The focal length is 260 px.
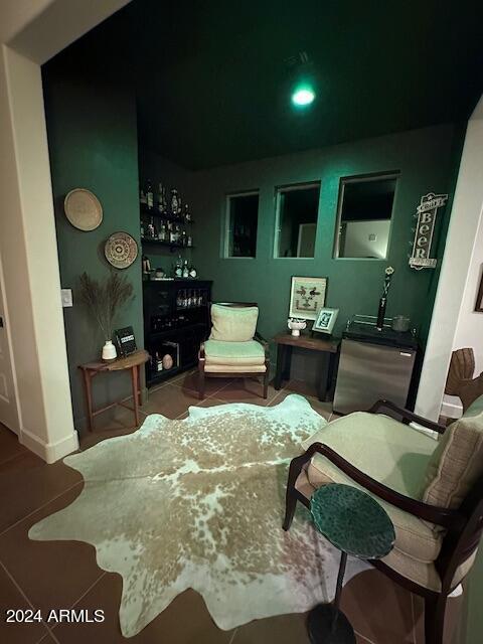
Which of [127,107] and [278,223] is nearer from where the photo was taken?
[127,107]

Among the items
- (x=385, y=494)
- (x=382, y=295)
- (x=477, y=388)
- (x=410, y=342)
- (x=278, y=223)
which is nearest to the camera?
(x=385, y=494)

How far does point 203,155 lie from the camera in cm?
325

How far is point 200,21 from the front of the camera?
150cm

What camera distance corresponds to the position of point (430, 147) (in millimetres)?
2518

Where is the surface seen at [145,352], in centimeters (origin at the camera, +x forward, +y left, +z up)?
(243, 90, -29)

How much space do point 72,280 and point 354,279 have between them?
2819mm

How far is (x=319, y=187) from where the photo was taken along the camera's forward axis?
313 cm

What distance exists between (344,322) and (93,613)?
3031 millimetres

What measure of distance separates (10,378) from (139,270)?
4.36 ft

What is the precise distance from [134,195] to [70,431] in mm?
2040

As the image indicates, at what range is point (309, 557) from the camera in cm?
133

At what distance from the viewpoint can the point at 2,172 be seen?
1571mm

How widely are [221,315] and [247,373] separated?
0.80m

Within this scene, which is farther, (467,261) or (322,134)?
(322,134)

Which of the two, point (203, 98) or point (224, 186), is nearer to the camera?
point (203, 98)

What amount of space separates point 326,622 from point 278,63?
3.08 meters

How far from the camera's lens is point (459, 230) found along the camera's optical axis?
2025mm

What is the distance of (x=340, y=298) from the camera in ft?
10.3

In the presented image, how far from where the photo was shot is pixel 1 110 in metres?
1.47

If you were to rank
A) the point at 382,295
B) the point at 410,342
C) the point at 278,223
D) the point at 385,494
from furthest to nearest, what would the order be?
1. the point at 278,223
2. the point at 382,295
3. the point at 410,342
4. the point at 385,494

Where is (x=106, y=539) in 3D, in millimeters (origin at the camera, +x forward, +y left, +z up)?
(1372, 711, -1145)

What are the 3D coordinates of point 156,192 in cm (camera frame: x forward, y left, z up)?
(326, 106, 161)
